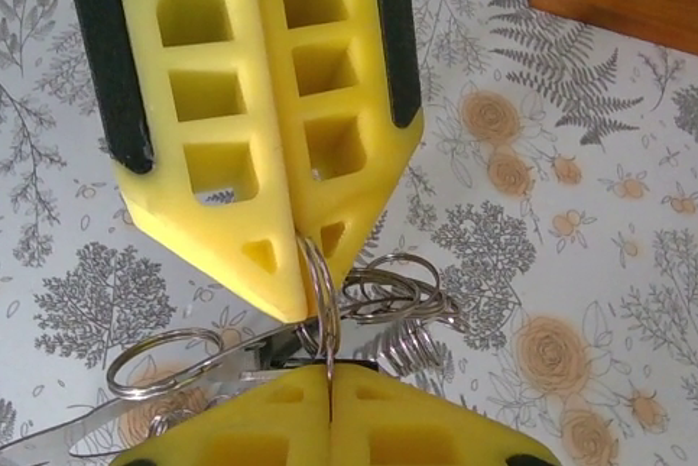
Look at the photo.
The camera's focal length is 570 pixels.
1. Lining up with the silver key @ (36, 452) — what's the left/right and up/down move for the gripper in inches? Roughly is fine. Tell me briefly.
Just 5in to the left and 5in down.
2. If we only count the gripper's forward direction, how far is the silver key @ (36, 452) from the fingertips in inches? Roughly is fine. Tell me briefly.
I'd say 4in.
